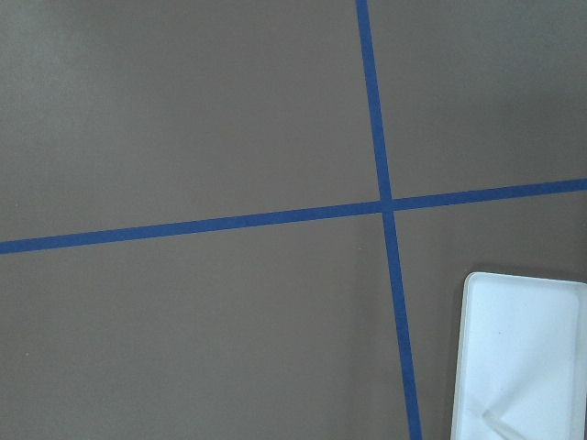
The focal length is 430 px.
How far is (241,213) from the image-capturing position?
14.25 inches

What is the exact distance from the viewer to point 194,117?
14.45 inches

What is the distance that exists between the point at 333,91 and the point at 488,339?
248 millimetres

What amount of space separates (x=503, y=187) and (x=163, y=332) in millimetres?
314

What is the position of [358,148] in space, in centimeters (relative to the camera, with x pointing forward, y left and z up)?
(36.8, -5.5, 6.4)

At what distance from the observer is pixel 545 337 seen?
1.171 feet

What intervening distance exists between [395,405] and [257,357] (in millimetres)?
121

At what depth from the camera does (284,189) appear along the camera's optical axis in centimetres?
36.4

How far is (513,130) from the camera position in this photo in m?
0.37

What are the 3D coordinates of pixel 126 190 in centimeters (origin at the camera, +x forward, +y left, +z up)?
(36.1, 14.2, 2.7)

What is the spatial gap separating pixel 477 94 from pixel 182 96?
25.7 centimetres

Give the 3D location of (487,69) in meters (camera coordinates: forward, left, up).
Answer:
(0.375, -0.170, 0.135)

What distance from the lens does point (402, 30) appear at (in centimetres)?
37.6

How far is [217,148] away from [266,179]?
0.161ft

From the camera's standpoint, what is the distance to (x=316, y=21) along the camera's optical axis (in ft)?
1.23

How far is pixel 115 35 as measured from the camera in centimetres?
37.1

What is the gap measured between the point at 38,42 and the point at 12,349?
0.862 ft

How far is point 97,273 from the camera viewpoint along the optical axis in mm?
356
